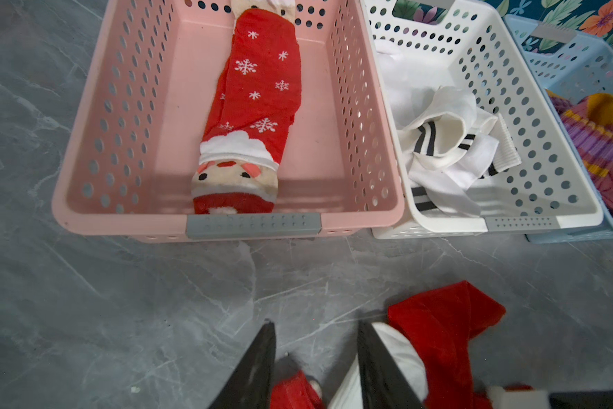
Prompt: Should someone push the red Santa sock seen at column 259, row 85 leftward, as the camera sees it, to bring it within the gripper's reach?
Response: no

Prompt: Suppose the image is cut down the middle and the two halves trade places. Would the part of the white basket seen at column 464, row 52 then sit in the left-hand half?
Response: yes

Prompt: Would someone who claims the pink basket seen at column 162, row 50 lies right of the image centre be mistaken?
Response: yes

